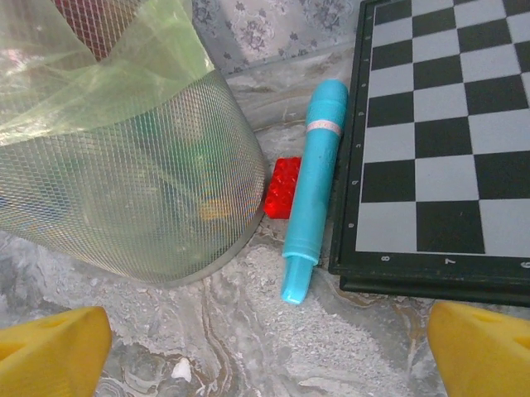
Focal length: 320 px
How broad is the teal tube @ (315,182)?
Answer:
3.1 centimeters.
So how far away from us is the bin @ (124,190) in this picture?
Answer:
21.4 centimeters.
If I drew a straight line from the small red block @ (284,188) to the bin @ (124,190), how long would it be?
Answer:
15.5 centimeters.
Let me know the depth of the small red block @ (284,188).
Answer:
32.1 centimeters.
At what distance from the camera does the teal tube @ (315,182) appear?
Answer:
29.4 centimeters.
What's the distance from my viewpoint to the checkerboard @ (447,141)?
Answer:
25.2 centimeters.
